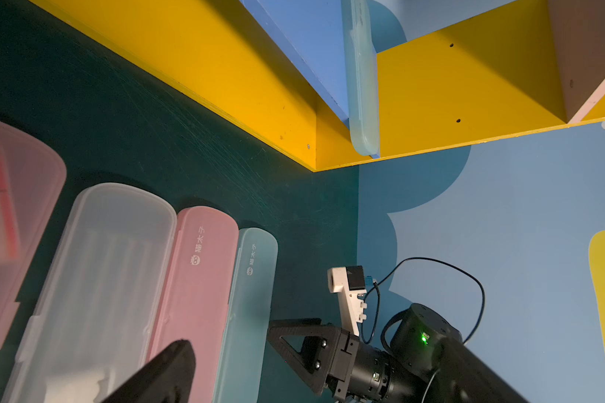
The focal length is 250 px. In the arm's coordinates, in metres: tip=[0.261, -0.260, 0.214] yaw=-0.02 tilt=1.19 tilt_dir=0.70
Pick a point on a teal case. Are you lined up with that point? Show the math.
Teal case: pixel (256, 257)
Where the gripper would land, going straight down: (91, 301)
Error right in the picture ≈ 0.172 m
Error up in the picture ≈ 0.025 m
Picture right, in the arm's axes = (cos(yaw), sin(yaw)) = (cos(-0.02), sin(-0.02)) = (1.000, -0.020)
Picture up, in the arm's axes = (-sin(yaw), cos(yaw)) = (0.020, 1.000)
Move = error right * picture right + error up * picture up = 0.172 * (1.000, -0.020) + 0.025 * (0.020, 1.000) = (0.172, 0.022) m
Target = tip + move = (0.261, -0.260) + (0.172, 0.022) = (0.433, -0.238) m
Length of the move = sqrt(0.172^2 + 0.022^2) = 0.173 m
Lined up (within 0.02 m)? 0.173 >= 0.02, so no
